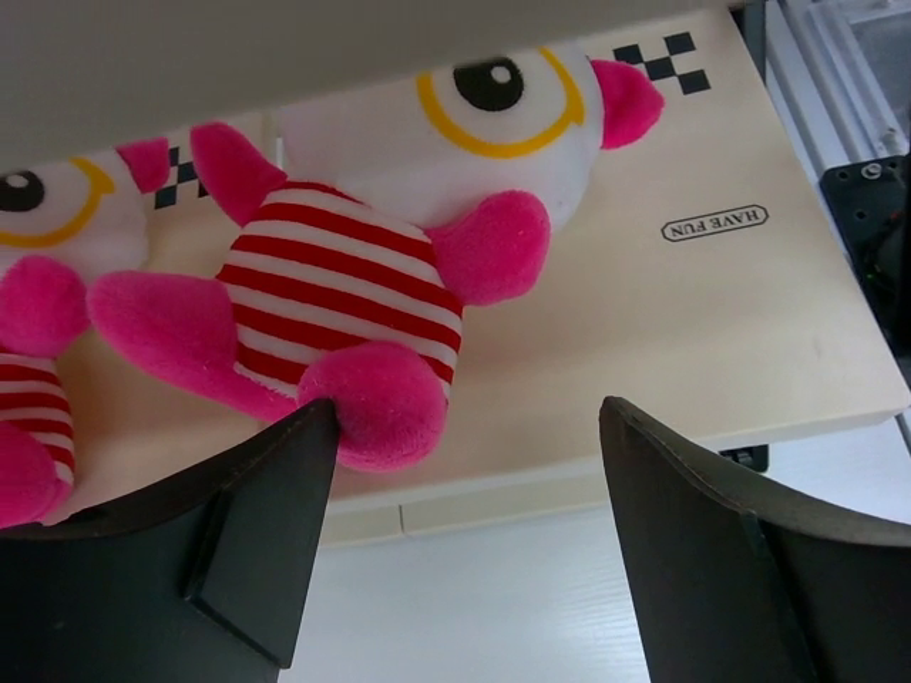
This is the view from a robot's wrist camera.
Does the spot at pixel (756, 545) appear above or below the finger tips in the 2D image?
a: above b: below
b: below
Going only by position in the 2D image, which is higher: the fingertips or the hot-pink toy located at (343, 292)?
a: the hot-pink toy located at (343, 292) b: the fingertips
a: the hot-pink toy located at (343, 292)
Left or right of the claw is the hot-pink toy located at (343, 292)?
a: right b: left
b: left
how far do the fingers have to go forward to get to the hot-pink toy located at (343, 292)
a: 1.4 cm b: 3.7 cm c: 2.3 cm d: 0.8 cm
b: 3.7 cm
